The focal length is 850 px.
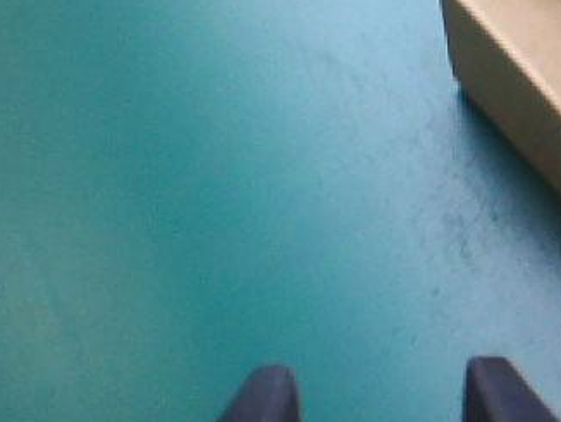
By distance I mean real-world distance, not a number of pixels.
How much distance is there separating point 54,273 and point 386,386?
0.211 metres

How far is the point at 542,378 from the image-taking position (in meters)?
0.414

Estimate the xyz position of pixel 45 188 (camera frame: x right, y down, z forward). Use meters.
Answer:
(-0.144, -0.014, 0.546)

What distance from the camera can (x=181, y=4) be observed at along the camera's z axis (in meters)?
0.576

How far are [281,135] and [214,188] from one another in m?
0.051

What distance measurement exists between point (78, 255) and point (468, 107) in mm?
246

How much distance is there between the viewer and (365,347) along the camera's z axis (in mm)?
448

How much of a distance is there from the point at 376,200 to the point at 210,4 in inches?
7.37

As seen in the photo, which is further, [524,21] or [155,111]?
[155,111]

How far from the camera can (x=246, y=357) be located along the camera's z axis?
1.525 ft

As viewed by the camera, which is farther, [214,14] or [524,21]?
[214,14]

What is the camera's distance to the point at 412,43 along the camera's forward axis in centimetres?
51.4

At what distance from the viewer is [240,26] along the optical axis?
0.555m

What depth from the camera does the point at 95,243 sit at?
20.49 inches

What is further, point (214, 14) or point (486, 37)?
point (214, 14)

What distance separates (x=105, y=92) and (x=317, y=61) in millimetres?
140

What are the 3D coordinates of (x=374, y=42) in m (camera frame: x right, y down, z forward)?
(0.058, -0.105, 0.522)

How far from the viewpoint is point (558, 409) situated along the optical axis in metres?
0.407

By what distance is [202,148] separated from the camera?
0.526m

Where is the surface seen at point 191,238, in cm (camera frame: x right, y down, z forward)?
(-5.1, 1.6, 50.3)

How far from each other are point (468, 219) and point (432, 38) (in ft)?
0.402
